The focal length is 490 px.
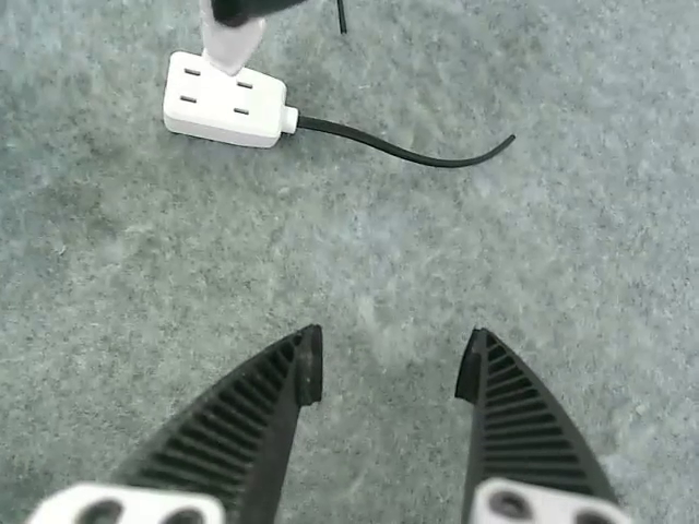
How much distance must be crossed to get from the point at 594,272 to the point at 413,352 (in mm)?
122

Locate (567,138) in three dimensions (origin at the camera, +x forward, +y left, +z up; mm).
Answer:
(289, -121, 73)

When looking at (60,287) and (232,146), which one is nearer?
(60,287)

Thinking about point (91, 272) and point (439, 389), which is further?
point (439, 389)

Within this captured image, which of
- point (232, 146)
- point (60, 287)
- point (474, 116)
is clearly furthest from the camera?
point (474, 116)

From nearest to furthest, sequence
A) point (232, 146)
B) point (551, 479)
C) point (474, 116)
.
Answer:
point (551, 479) → point (232, 146) → point (474, 116)

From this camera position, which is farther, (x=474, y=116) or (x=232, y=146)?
(x=474, y=116)

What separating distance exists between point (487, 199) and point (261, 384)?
194 mm

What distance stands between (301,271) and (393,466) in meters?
0.102

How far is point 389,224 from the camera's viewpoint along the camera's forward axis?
248 millimetres

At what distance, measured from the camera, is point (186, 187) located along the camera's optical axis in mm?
220

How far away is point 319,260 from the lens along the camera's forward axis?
235 millimetres

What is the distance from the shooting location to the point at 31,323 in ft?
0.645

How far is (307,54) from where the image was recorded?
244 millimetres

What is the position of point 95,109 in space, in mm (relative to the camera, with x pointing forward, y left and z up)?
(212, 114, 66)

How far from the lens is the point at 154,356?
8.21 inches

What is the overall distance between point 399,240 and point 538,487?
0.178m

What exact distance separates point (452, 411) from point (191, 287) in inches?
5.47

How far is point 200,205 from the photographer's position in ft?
0.725

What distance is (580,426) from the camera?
0.881 feet

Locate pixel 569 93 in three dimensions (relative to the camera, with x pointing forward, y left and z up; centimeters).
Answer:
(29.4, -12.4, 10.1)

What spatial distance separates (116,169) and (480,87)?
0.627ft

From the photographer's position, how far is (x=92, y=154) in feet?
0.689
